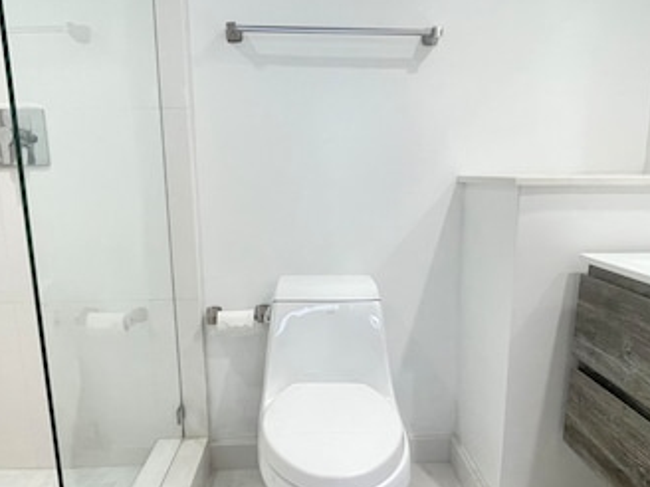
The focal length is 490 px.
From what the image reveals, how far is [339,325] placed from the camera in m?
1.57

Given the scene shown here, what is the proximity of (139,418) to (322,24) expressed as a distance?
1.35 m

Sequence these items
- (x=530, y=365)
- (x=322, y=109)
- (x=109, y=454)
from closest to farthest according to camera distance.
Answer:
(x=109, y=454) → (x=530, y=365) → (x=322, y=109)

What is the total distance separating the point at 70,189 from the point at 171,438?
1033 mm

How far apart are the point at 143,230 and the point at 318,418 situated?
74cm

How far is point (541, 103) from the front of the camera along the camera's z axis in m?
1.73

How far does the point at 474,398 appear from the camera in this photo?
1.66 meters

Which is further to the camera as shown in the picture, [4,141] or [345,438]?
[4,141]

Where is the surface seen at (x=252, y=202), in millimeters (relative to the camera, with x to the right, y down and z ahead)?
(-250, -134, 1709)

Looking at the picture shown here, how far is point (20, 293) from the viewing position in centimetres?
171

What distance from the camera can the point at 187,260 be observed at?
1.67 meters

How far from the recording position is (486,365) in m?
1.55

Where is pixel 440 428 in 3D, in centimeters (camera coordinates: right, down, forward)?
(45, 73, 186)

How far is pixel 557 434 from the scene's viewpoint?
1418 mm

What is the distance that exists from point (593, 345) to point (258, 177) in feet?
3.72

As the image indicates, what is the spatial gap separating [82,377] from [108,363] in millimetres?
157

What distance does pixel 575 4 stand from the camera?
5.58 ft

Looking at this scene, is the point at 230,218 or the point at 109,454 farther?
the point at 230,218

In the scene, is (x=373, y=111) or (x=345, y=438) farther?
(x=373, y=111)

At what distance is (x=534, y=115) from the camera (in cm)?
173

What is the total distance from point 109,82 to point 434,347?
136cm

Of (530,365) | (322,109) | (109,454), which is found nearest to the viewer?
(109,454)

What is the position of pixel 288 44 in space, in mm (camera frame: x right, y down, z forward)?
(-120, -638, 1649)
